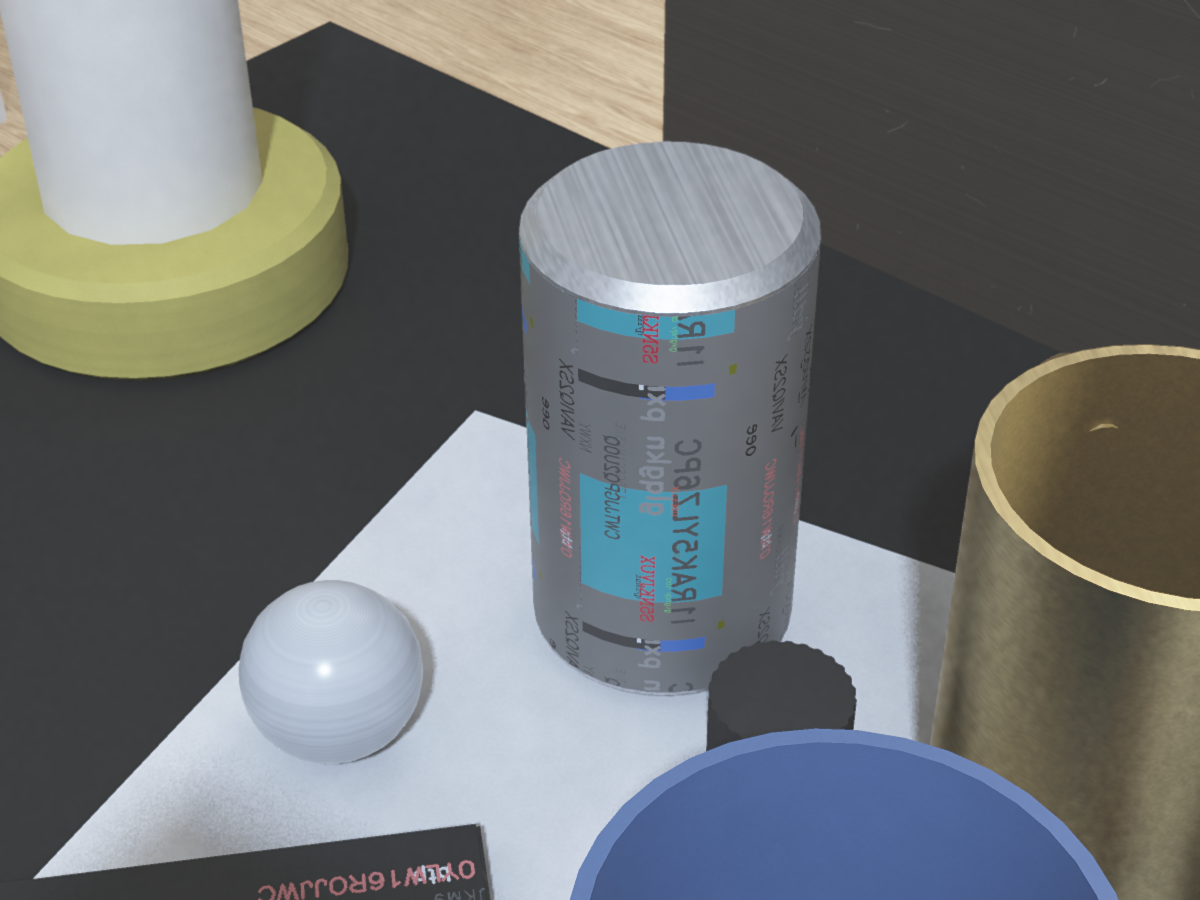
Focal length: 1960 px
The can at [665, 407] — how wide is it in reality (centimeters)? Roughly is fine.

6

Planning a pinch grasp: is the ball at [330, 672] narrower than the 9 centimetres finger gap? Reply YES or NO.

YES

The can at [665, 407] — how long is it (centimeters)? Roughly is fine.

13

Which object lies further away from the lens, the ball at [330, 672] or the mug at [1074, 636]?

ball

